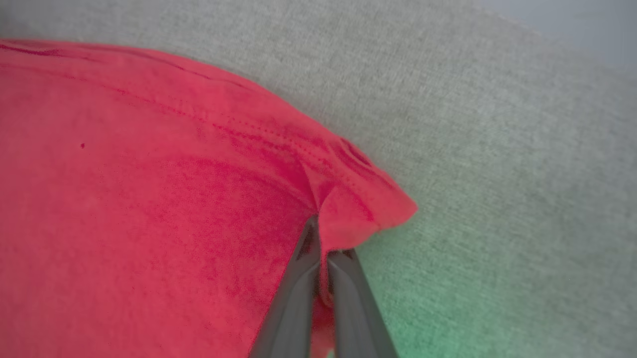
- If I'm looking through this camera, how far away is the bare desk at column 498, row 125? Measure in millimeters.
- 104 mm.
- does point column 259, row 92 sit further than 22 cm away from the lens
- No.
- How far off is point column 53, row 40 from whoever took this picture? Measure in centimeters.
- 12.2 cm.
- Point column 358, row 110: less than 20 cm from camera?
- Yes.
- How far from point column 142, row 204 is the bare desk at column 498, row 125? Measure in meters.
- 0.163 m.
